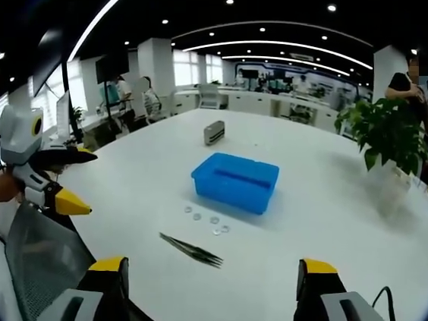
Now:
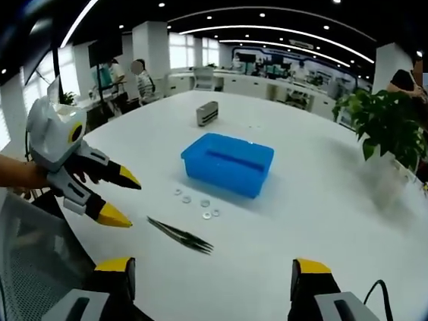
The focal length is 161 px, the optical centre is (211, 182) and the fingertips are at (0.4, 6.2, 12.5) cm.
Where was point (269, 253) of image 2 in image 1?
[276, 264]
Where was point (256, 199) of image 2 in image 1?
[263, 215]
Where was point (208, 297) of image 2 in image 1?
[217, 306]
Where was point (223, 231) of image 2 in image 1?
[232, 246]
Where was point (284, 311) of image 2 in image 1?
[290, 313]
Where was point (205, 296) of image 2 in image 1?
[214, 305]
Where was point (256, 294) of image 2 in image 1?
[263, 303]
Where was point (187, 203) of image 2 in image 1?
[197, 220]
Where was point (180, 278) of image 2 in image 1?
[191, 290]
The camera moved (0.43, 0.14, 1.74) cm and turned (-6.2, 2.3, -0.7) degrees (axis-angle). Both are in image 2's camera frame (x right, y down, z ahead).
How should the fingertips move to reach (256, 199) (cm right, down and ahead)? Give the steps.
Match in image 1: (263, 215)
Lens distortion: small
Corrected for the turn = (263, 215) rotated by (6.2, -2.3, 0.7) degrees = (255, 197)
Shift in y = 197 - 199 = -2 px, too small to triangulate
Depth by eye ~ 28.9 cm
Right of the camera ~ 8.3 cm
Down from the camera ~ 3.2 cm
Offset = (right, down, depth) - fingertips = (8.3, 3.2, 28.9) - (0.4, 6.2, 12.5) = (7.9, -3.0, 16.4) cm
Between the fingers? no
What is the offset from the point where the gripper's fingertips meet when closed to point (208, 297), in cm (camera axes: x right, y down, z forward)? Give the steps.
Match in image 1: (217, 306)
Lens distortion: too large to triangulate
Depth by eye ~ 16.7 cm
Right of the camera ~ -0.5 cm
Down from the camera ~ 14.6 cm
Offset = (right, down, depth) - fingertips = (-0.5, 14.6, 16.7) - (0.4, 6.2, 12.5) = (-0.9, 8.4, 4.2) cm
Between the fingers? no
